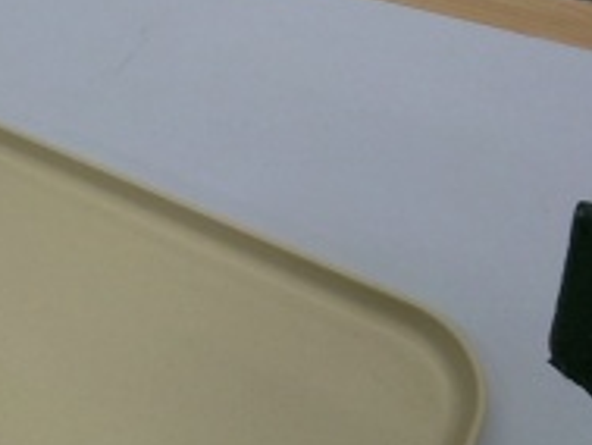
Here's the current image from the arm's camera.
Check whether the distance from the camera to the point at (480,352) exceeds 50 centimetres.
No
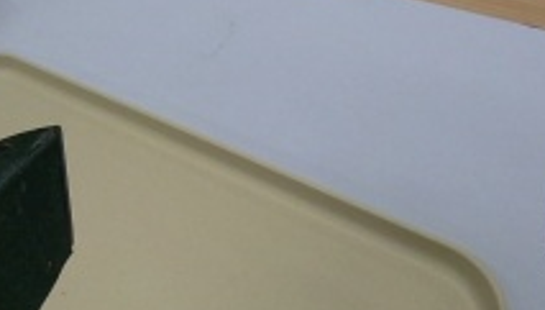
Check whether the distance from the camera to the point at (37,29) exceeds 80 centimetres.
No
